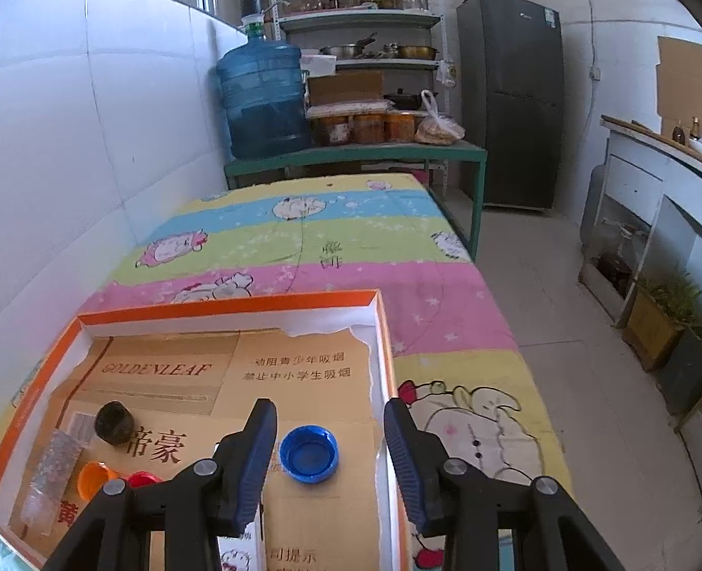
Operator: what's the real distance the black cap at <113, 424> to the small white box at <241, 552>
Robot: around 12.8cm
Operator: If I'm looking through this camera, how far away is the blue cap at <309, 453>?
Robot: around 15.3cm
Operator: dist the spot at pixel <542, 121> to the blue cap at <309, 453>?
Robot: around 217.7cm
